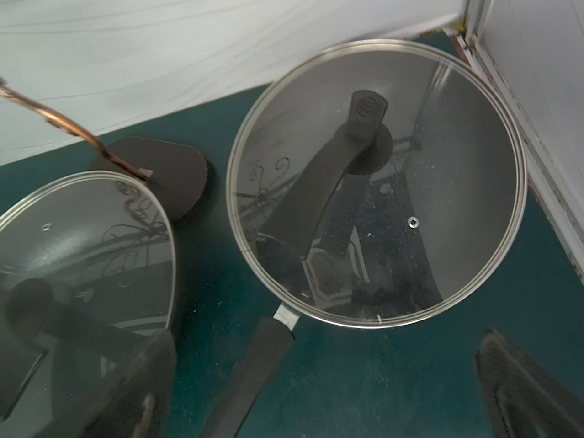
tcp to the pan handle @ (271, 343) along the approach axis, how far
(Unit: cm) -> 12.2 centimeters
What lateral offset do the fingertips have to make up to be aligned with the pan handle @ (271, 343) (cm)? -> left 4.3 centimeters
